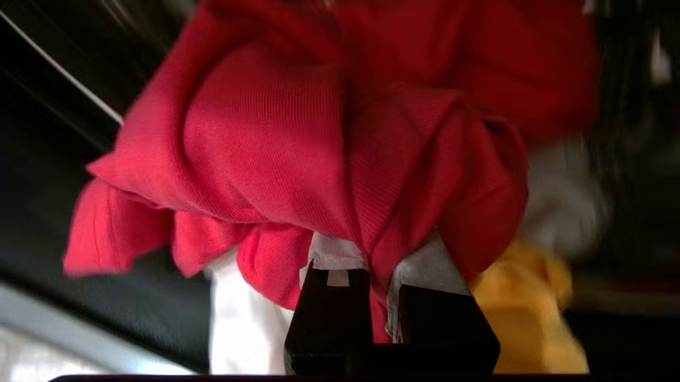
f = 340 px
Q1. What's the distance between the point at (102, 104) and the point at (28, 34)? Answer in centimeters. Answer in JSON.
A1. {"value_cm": 4.0}

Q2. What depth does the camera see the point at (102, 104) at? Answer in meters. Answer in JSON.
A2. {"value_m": 0.180}

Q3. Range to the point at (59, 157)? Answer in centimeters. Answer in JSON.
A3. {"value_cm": 17.3}

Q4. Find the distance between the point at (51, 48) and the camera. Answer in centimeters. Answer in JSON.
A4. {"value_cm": 16.7}

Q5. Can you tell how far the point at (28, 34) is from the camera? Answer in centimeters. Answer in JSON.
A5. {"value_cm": 16.0}

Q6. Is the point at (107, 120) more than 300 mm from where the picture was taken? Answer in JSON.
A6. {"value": false}

